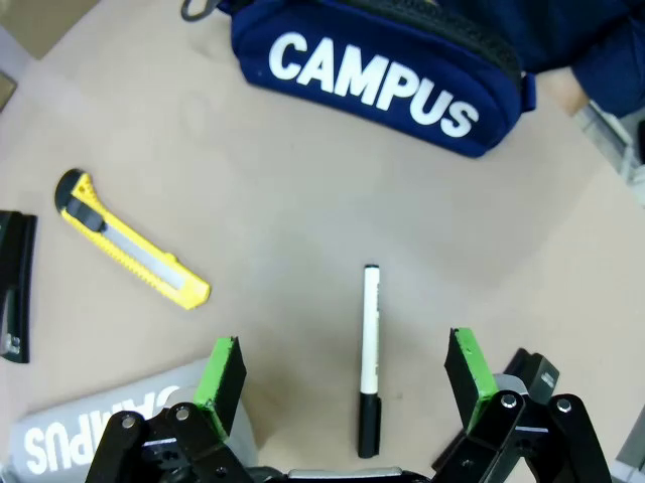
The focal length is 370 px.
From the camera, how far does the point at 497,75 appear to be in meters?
0.190

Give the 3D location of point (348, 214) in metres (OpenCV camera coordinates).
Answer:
(0.018, -0.023, 0.250)

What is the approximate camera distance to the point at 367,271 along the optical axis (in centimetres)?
24.2

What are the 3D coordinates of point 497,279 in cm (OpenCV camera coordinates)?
(13.4, 2.3, 25.9)

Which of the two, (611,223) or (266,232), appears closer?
(266,232)

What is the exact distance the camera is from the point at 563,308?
26.5cm

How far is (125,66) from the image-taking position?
0.242 m

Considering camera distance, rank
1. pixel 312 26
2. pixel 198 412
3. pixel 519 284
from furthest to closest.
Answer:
pixel 519 284, pixel 312 26, pixel 198 412

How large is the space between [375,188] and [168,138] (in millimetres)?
154

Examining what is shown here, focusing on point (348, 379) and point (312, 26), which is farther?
point (348, 379)

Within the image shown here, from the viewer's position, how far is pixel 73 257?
0.225 m

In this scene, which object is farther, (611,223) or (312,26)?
(611,223)

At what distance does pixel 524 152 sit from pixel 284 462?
0.312 metres

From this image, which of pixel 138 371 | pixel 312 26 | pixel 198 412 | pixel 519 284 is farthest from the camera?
pixel 519 284

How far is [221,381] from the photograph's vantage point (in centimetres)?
11.0

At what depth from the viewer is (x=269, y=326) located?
238 mm

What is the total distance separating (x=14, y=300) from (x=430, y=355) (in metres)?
0.312

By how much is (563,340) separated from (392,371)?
16.1 cm

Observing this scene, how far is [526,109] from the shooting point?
8.35 inches

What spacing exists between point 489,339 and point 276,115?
231mm

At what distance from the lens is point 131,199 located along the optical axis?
234mm

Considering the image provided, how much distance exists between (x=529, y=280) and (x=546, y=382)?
0.084 m

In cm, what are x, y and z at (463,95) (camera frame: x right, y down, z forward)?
(9.2, -10.1, 21.4)
